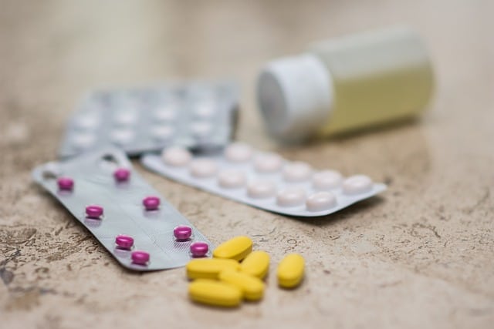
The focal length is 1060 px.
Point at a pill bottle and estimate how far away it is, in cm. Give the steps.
Pixel: (346, 84)
Endpoints: (258, 105), (430, 64)
Apparent span = √((430 - 258)² + (105 - 64)²) = 177 px
Actual span ≈ 7.5 cm
Depth = focal length × actual span / apparent span = 1060 × 7.5 / 177 = 44.9 cm
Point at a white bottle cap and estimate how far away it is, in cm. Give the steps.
Pixel: (295, 96)
Endpoints: (288, 140), (302, 55)
Apparent span = √((302 - 288)² + (140 - 55)²) = 86 px
Actual span ≈ 3.6 cm
Depth = focal length × actual span / apparent span = 1060 × 3.6 / 86 = 44.4 cm
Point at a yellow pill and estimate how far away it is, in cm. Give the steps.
Pixel: (209, 267)
Endpoints: (187, 270), (239, 264)
Apparent span = √((239 - 187)² + (270 - 264)²) = 52 px
Actual span ≈ 1.7 cm
Depth = focal length × actual span / apparent span = 1060 × 1.7 / 52 = 34.7 cm
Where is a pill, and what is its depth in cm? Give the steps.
Pixel: (214, 293)
Endpoints: (188, 288), (241, 297)
Apparent span = √((241 - 188)² + (297 - 288)²) = 54 px
Actual span ≈ 1.6 cm
Depth = focal length × actual span / apparent span = 1060 × 1.6 / 54 = 31.4 cm
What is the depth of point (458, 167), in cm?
42.1
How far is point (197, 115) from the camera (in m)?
0.468
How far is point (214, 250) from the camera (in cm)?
35.1
